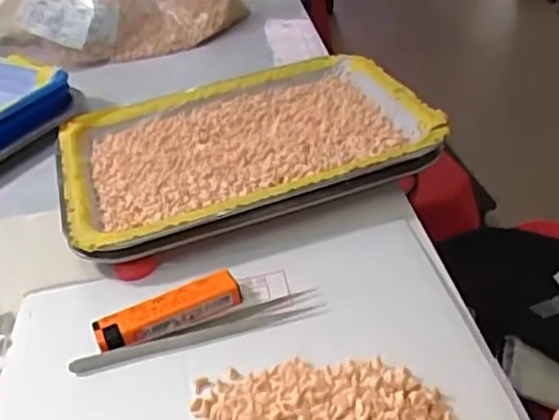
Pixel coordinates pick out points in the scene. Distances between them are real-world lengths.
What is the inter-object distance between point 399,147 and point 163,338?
8.03 inches

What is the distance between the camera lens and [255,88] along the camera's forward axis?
0.57 metres

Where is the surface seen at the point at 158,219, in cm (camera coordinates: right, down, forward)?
(-7.6, 0.6, 43.0)

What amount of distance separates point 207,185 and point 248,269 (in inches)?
2.89

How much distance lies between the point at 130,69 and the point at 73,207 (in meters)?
0.30

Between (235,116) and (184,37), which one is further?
(184,37)

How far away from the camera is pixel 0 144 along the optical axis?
21.85 inches

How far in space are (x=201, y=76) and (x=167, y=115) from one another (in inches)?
8.07

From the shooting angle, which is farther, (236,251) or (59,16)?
(59,16)

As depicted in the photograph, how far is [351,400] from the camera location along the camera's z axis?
0.30m

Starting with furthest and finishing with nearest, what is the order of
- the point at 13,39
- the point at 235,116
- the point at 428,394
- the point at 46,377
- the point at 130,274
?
the point at 13,39 → the point at 235,116 → the point at 130,274 → the point at 46,377 → the point at 428,394

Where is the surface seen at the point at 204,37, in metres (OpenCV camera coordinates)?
(-0.080, -0.183, 0.727)

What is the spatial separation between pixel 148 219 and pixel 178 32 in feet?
1.05

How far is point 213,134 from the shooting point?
1.716 feet

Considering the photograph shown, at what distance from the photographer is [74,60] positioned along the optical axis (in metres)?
0.71

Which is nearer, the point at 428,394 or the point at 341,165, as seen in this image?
the point at 428,394

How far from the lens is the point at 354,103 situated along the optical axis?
0.53 m

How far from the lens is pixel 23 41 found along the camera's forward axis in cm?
68.8

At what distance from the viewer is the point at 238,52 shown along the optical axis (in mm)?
744

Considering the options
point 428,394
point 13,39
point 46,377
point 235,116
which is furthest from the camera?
point 13,39

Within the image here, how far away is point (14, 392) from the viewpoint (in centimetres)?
35.5

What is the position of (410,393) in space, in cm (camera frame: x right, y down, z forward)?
(5.9, 8.3, 31.0)

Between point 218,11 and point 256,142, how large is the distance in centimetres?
29.3
